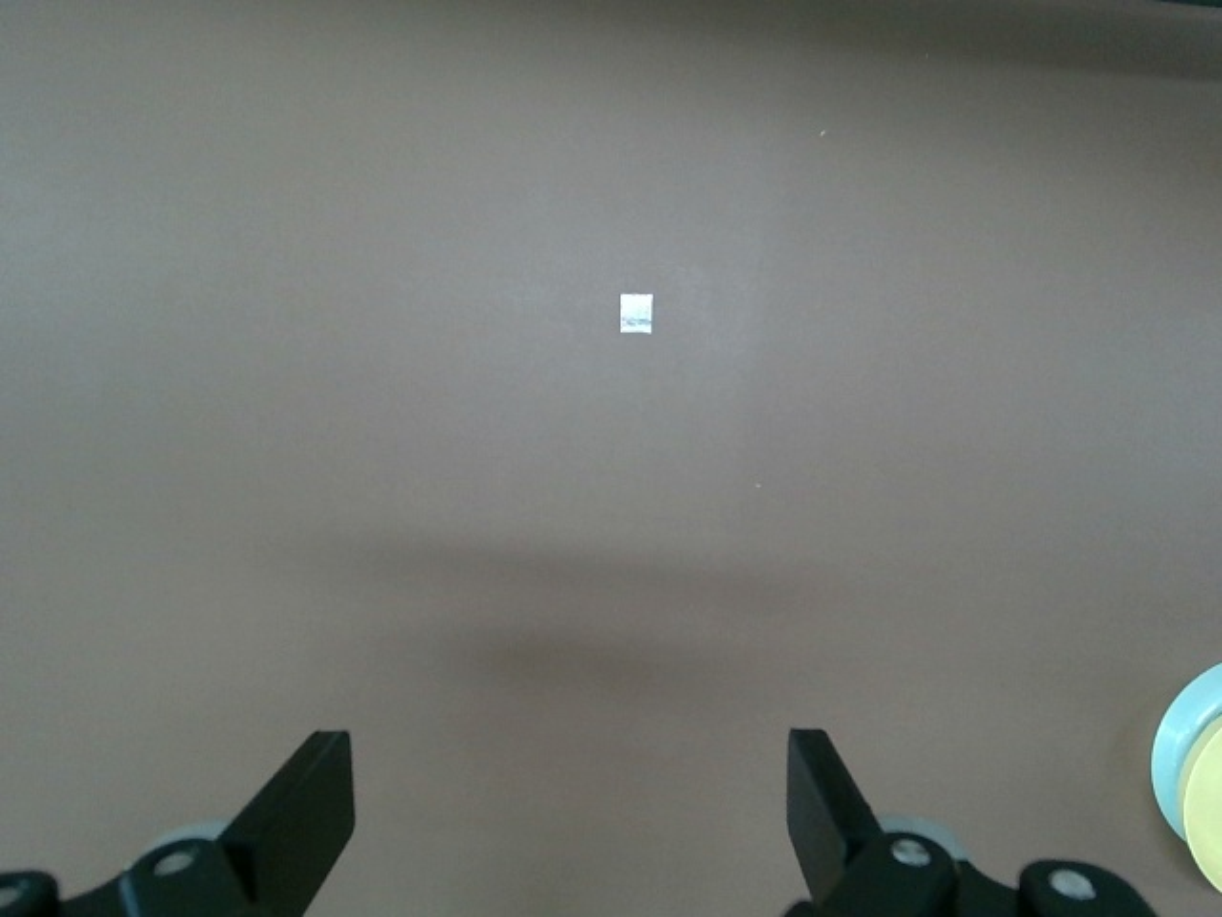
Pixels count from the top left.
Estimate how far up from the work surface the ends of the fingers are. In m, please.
0.417
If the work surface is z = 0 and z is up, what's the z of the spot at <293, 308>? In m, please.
0.000
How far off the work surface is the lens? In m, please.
0.576
